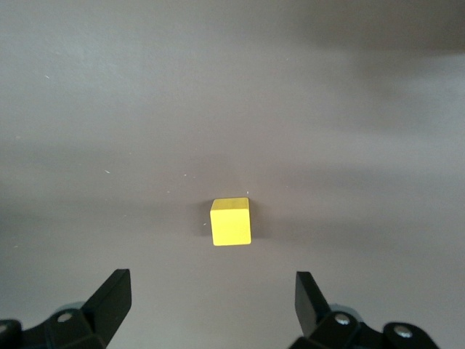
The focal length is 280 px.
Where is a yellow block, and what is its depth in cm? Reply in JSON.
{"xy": [229, 216], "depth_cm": 35.3}
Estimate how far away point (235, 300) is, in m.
0.442
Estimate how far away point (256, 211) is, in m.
0.407
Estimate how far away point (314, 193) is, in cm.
39.8
